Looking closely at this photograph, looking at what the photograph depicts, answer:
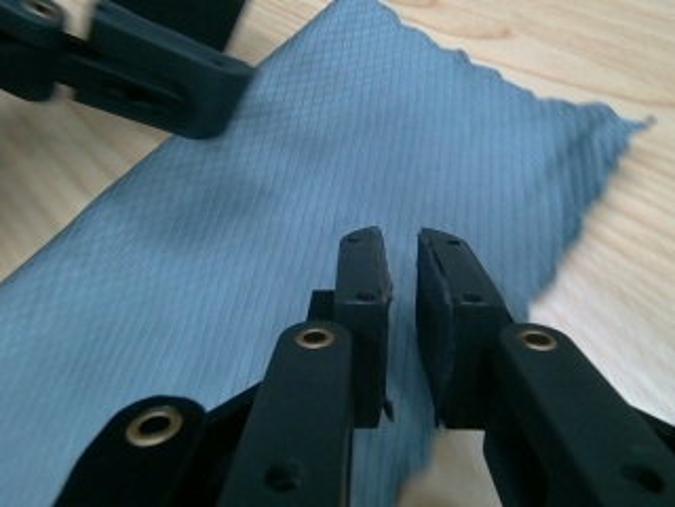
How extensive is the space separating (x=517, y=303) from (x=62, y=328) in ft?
0.405

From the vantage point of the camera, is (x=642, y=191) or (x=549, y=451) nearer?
(x=549, y=451)

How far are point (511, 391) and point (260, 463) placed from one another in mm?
34

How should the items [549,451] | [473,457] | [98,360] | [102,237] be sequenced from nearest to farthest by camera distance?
[549,451] → [473,457] → [98,360] → [102,237]

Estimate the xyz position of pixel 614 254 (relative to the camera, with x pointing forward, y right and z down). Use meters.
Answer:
(0.118, 0.074, 0.000)

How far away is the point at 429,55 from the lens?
6.49 inches

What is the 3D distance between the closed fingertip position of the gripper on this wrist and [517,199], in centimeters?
4.8

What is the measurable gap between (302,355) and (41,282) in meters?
0.110

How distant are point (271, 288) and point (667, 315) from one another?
0.102m

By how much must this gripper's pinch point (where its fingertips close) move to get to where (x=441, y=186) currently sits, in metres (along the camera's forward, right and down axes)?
(0.025, 0.017, -0.026)

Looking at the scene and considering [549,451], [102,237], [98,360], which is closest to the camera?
[549,451]

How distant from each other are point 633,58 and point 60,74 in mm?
173

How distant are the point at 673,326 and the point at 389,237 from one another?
0.246 feet

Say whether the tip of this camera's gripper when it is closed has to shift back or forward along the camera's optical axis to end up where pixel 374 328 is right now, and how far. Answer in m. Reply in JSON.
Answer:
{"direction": "back", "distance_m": 0.037}

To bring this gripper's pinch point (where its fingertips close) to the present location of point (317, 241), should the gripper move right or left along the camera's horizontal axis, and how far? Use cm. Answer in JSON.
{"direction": "left", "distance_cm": 2.1}

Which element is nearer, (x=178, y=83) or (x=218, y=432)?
(x=218, y=432)

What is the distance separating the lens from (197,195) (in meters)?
0.148

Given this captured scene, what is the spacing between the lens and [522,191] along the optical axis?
0.432ft

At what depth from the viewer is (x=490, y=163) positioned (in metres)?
0.138

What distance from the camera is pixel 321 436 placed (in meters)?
0.053

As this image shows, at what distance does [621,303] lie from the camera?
0.367 feet

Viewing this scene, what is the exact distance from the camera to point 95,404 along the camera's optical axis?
0.117 m

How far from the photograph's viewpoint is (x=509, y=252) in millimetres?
123

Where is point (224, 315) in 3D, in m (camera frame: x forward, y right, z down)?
(0.125, -0.030, 0.017)

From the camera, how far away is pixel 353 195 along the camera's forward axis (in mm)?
139

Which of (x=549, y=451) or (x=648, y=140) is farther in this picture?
(x=648, y=140)

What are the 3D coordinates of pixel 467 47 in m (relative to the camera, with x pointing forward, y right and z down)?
(0.164, 0.047, -0.075)
